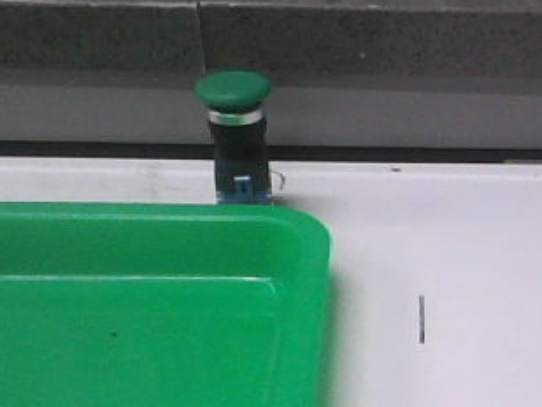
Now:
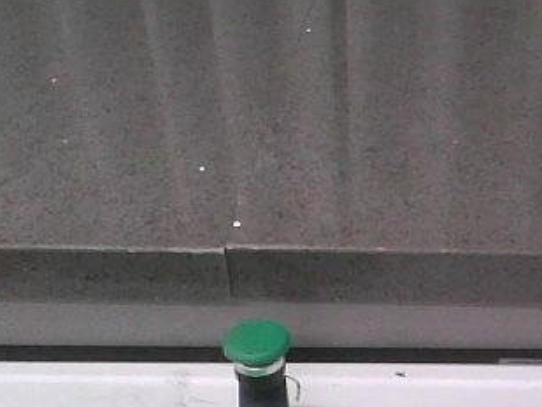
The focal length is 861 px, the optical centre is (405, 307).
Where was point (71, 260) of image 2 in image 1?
[24, 19]
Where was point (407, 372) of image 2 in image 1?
[403, 168]
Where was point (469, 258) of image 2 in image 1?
[472, 19]
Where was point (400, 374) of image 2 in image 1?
[395, 170]
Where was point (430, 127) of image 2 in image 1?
out of view
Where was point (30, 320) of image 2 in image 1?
out of view
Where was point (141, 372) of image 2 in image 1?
[107, 165]
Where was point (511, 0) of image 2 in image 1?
out of view
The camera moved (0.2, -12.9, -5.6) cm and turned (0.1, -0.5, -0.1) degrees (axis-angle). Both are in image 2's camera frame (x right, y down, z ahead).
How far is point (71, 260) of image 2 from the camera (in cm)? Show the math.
Same point in image 1: (24, 19)
Lens distortion: small
With the camera's turn undone = (24, 19) rotated by (-0.1, 0.5, 0.1) degrees = (34, 21)
Shift in y = 21 − 260 = -239 px
Pixels from centre = 21 − 307 = -286 px
Depth = (focal length × move down − pixels from centre × move ahead) / shift = (861 × (-12.9) − (-286) × (-5.6)) / (-239) = (-11106.9 − 1601.6) / (-239) = -12708.5 / (-239) = 53.2 cm
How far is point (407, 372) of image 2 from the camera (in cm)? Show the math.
Same point in image 1: (403, 168)
Lens distortion: small
With the camera's turn undone = (403, 168) rotated by (-0.1, 0.5, 0.1) degrees = (411, 170)
Shift in y = 170 − 372 = -202 px
Pixels from centre = 170 − 307 = -137 px
Depth = (focal length × move down − pixels from centre × move ahead) / shift = (861 × (-12.9) − (-137) × (-5.6)) / (-202) = (-11106.9 − 767.2) / (-202) = -11874.1 / (-202) = 58.8 cm
